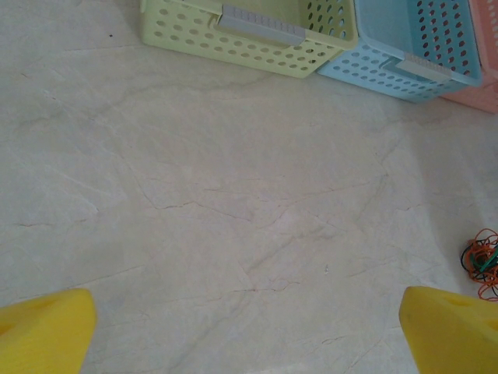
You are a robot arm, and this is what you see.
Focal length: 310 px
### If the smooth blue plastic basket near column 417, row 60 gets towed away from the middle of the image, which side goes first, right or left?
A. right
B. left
A

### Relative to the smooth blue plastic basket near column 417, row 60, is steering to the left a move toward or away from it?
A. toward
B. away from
B

